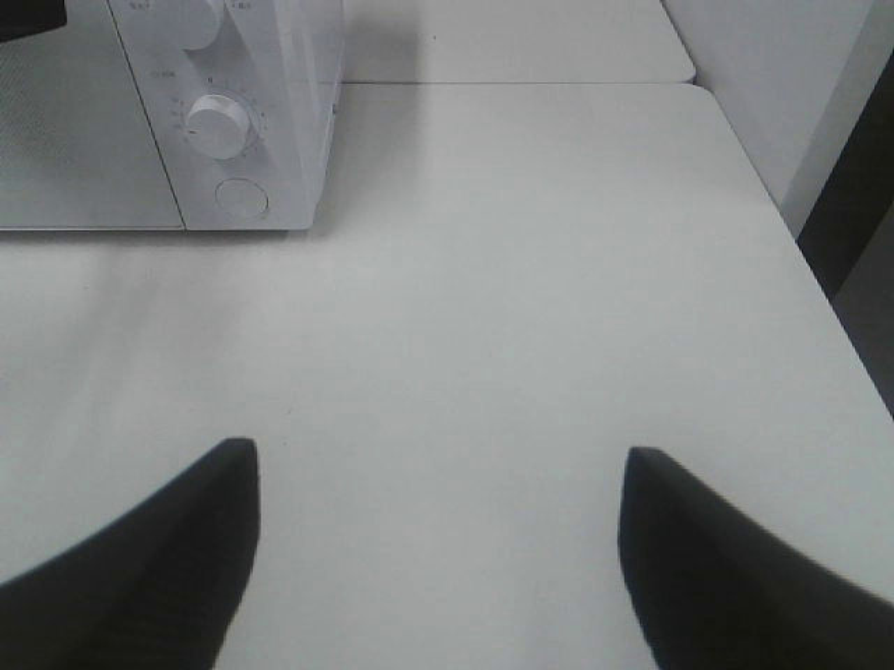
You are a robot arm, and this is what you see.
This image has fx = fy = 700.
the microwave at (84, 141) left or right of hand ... left
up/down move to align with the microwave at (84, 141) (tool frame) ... 1.1 cm up
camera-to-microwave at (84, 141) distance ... 46.0 cm
